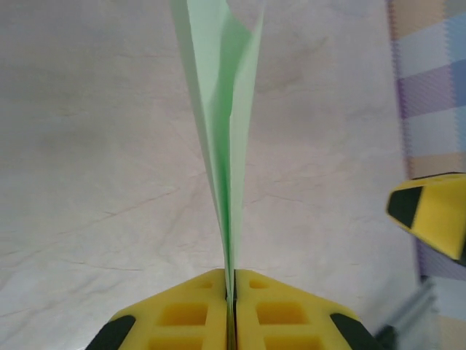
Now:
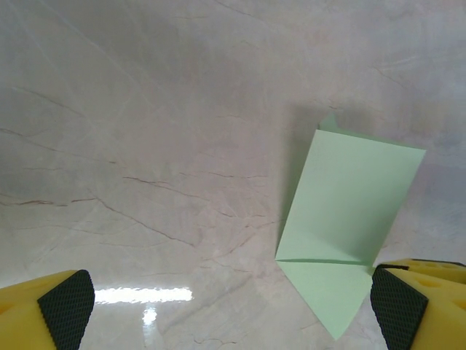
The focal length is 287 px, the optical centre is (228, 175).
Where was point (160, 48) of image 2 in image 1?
out of view
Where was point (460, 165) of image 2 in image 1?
[313, 97]
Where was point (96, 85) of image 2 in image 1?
out of view
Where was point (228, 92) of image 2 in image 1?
out of view
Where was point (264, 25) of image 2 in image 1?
out of view
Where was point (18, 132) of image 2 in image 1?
out of view
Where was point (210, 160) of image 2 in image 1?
out of view
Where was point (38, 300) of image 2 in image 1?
on the gripper
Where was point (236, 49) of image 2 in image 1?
out of view
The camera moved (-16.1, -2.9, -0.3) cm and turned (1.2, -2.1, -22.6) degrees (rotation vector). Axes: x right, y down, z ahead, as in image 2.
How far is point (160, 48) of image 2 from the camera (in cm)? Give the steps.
Same point in image 1: out of view, so can't triangulate
Depth by eye: about 13.4 cm
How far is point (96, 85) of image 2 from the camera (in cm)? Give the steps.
Same point in image 1: out of view, so can't triangulate
Depth by eye: about 12.1 cm
